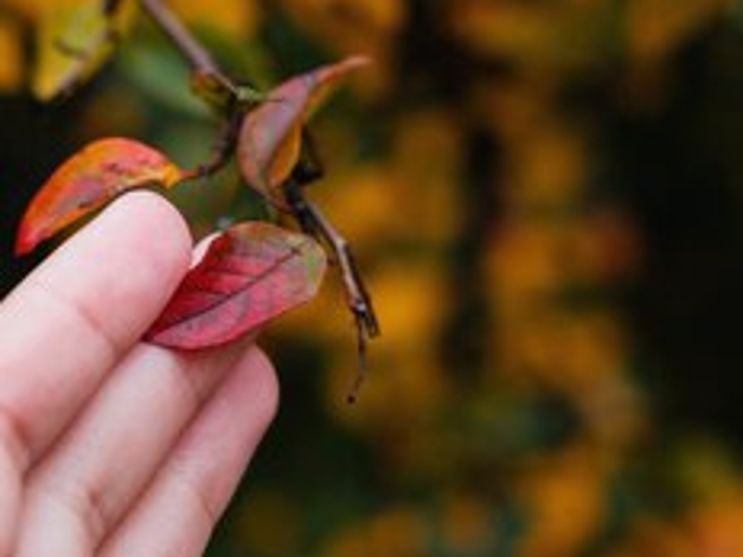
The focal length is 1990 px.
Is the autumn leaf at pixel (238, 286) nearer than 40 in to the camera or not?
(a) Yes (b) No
a

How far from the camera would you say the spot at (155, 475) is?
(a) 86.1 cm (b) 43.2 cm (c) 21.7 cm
b

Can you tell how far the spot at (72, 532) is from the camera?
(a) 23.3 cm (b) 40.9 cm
b

